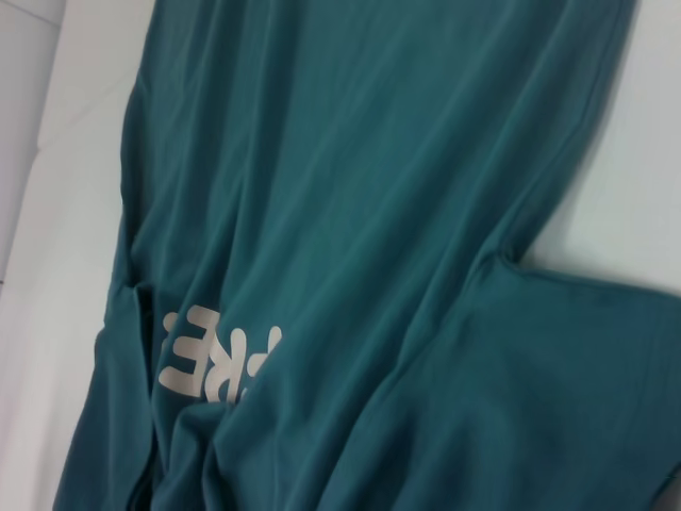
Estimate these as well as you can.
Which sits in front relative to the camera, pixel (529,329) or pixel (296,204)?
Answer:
pixel (529,329)
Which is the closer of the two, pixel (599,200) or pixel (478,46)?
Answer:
pixel (599,200)
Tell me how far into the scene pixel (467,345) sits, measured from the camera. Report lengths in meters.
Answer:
0.236m
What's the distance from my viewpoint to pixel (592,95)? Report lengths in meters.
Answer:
0.229m
